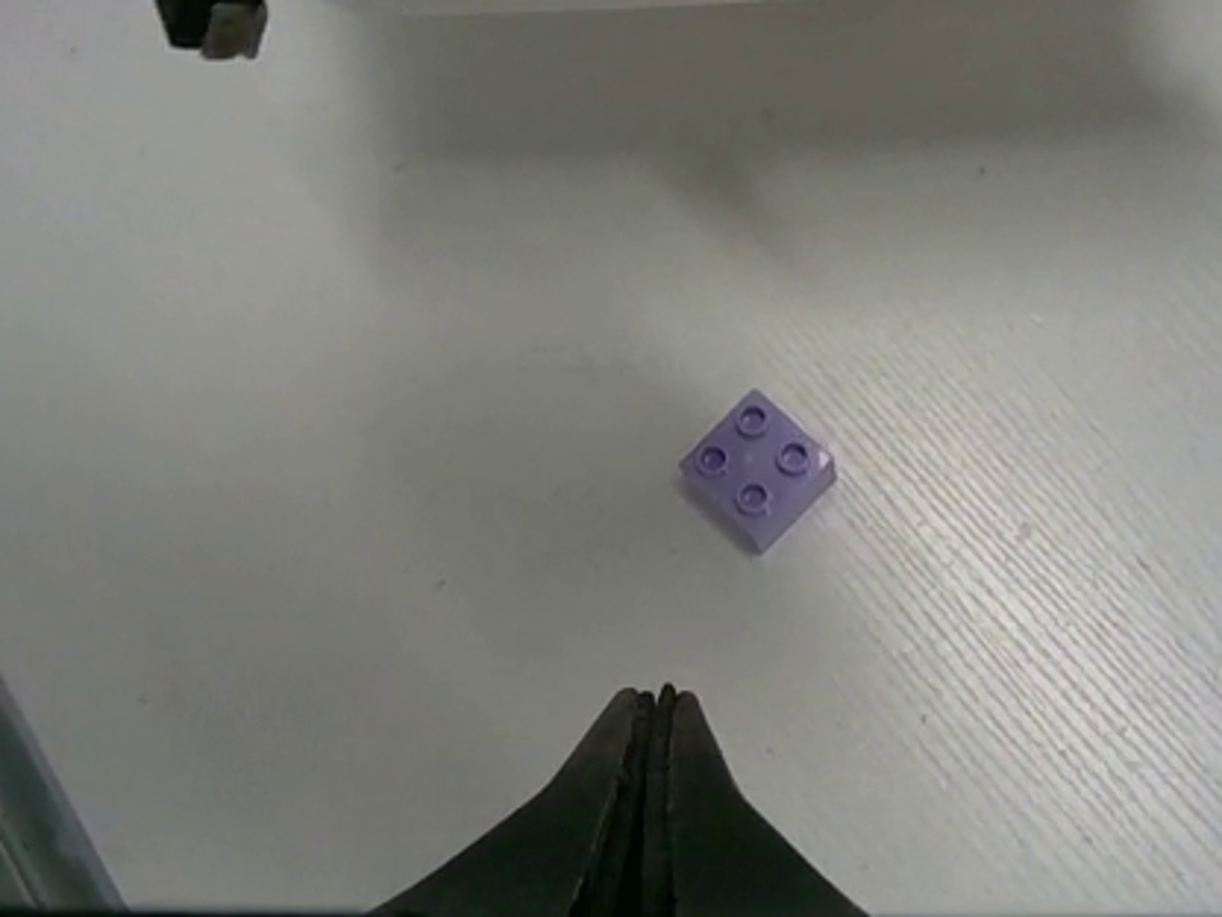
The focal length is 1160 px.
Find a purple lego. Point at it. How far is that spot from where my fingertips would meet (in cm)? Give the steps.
Where the fingertips would meet: pixel (656, 718), depth ≈ 14.9 cm
Purple lego: pixel (759, 468), depth ≈ 32.1 cm
Ahead = object depth - fingertip depth = 32.1 - 14.9 = 17.2 cm
Right of the fingertips ≈ 2.1 cm
Down from the fingertips ≈ -5.0 cm
Distance = sqrt(ahead^2 + right^2 + down^2) = sqrt(17.2^2 + 2.1^2 + (-5.0)^2) = 18.0 cm
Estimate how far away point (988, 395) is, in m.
0.336
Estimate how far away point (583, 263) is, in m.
0.364
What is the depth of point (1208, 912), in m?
0.299
